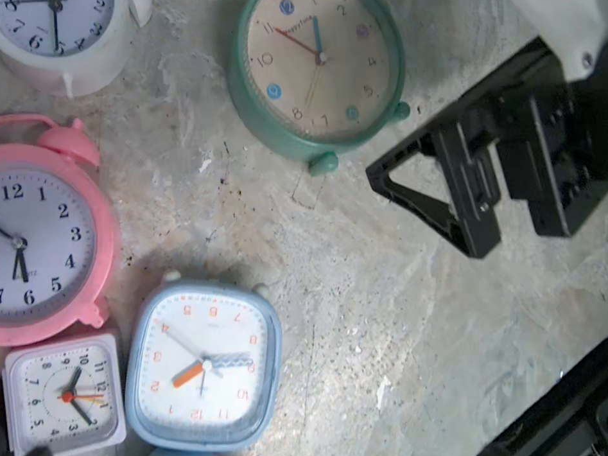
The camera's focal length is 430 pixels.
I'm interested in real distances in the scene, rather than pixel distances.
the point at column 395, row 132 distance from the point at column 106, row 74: 0.218 m
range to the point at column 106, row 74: 0.267 m
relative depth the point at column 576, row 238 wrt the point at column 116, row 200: 0.122 m
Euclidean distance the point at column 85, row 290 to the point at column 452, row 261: 0.270 m
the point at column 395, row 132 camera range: 0.351 m
